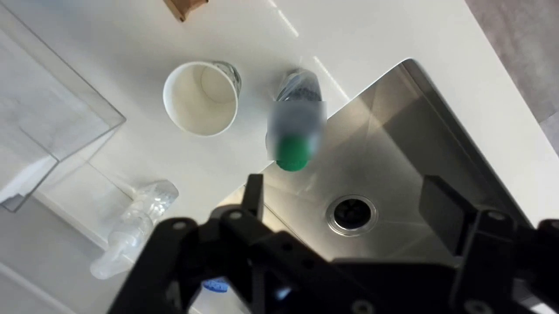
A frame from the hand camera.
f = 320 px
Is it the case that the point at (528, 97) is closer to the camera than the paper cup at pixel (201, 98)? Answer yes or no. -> No
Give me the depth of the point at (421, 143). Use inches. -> Around 26.6 in.
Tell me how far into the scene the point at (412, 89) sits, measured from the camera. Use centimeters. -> 63.0 cm, roughly.
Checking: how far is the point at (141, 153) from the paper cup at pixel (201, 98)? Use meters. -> Estimated: 0.158 m.
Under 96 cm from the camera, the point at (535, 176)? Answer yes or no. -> Yes
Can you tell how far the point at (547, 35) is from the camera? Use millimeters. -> Roughly 1181 mm from the viewpoint.
